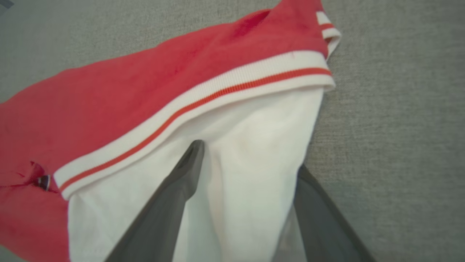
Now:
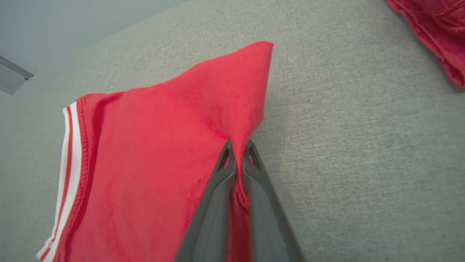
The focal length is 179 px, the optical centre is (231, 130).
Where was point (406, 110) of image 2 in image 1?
out of view
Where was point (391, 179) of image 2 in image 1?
out of view
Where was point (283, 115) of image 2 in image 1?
[418, 37]
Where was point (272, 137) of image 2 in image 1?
[400, 70]
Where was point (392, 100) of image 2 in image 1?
out of view
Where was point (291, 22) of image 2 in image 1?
out of view
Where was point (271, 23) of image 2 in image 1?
out of view
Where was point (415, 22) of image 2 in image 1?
out of view
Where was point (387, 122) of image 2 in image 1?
out of view
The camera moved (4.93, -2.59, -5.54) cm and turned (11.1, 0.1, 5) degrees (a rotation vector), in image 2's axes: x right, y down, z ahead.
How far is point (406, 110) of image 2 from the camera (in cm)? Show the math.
Same point in image 1: out of view, so can't triangulate
Estimated depth ≈ 12.6 cm
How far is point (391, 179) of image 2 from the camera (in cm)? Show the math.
Same point in image 1: out of view, so can't triangulate
Estimated depth ≈ 11.4 cm
